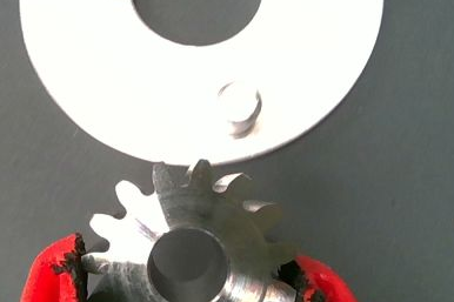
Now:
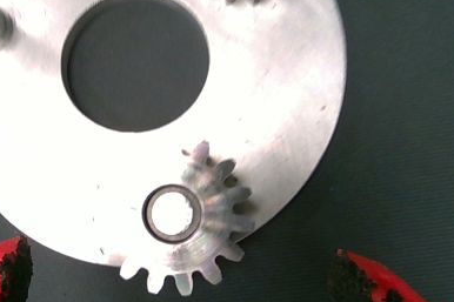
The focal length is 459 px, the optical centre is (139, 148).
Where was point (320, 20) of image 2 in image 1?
out of view
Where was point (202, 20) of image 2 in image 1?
out of view
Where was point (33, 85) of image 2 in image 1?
[103, 0]
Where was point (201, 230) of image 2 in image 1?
moved
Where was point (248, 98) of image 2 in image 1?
[296, 24]
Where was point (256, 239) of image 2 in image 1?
[295, 148]
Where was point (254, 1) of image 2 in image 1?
out of view
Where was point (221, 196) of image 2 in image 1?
moved
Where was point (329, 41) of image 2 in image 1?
out of view
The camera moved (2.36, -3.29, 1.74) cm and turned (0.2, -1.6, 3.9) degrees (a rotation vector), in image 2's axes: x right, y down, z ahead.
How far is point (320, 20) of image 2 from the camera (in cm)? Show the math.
Same point in image 1: out of view, so can't triangulate
Depth by eye: about 14.9 cm
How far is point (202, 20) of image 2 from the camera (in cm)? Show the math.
Same point in image 1: out of view, so can't triangulate
Depth by eye: about 15.4 cm
